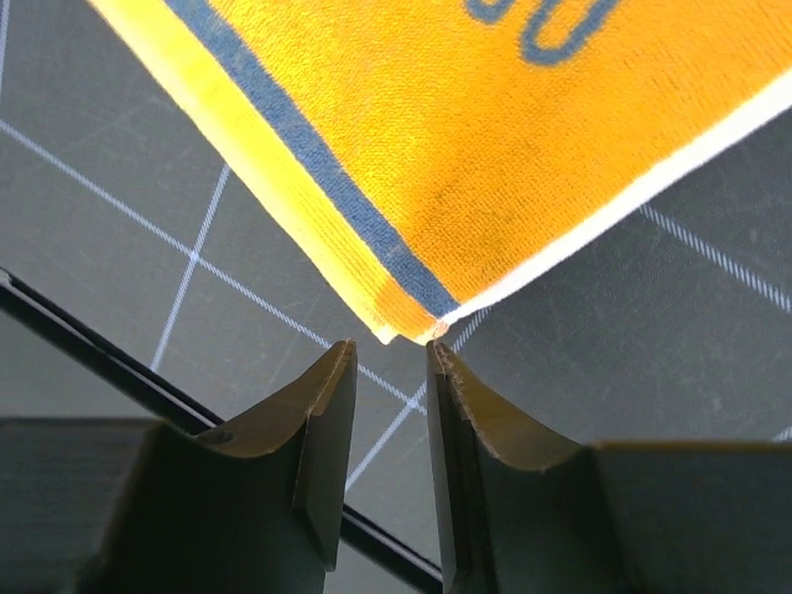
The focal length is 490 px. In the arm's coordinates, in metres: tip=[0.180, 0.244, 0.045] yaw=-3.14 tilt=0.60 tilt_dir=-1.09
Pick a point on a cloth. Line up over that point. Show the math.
Cloth: at (438, 147)
Going straight down, the gripper lands at: (411, 323)
Error right in the picture: about 0.008 m
Error up in the picture: about 0.060 m
Picture right, in the arm's axes = (cos(yaw), sin(yaw)) = (cos(-3.14), sin(-3.14)) = (-1.000, -0.002)
Picture up, in the arm's axes = (-sin(yaw), cos(yaw)) = (0.002, -1.000)
Move = error right * picture right + error up * picture up = 0.008 * (-1.000, -0.002) + 0.060 * (0.002, -1.000) = (-0.008, -0.060) m
Goal = tip + move = (0.180, 0.244) + (-0.008, -0.060) = (0.172, 0.184) m
Length of the move = sqrt((-0.008)^2 + (-0.060)^2) = 0.061 m
Lined up already (within 0.02 m)? 0.061 >= 0.02, so no
